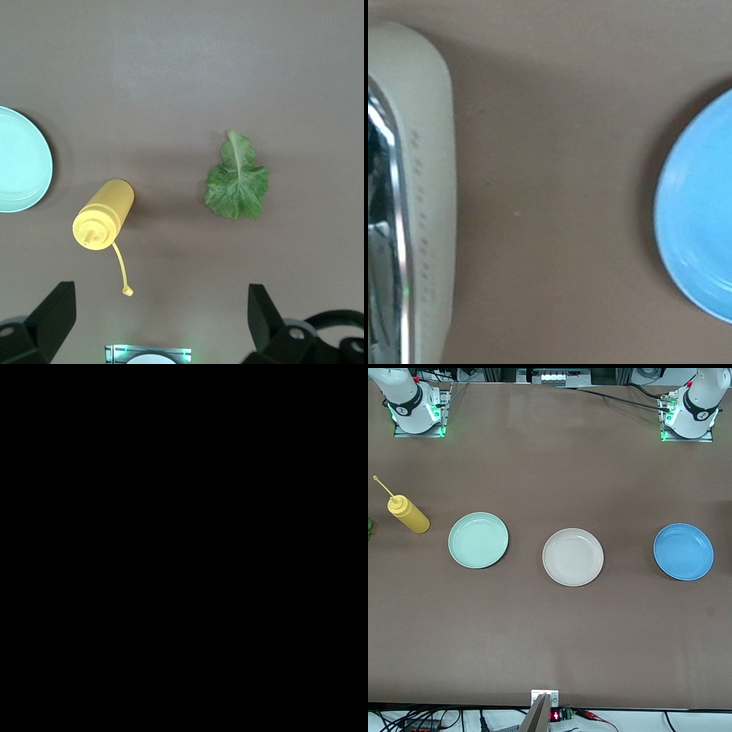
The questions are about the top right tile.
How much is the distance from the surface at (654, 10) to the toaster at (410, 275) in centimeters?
24.7
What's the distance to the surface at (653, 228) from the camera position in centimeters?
45.1
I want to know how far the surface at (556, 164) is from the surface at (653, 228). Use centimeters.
8.8
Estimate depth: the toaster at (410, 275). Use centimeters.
26.7
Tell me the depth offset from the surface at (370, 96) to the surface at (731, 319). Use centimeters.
21.3
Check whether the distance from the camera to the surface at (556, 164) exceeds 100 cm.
no
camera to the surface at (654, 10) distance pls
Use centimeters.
40.6
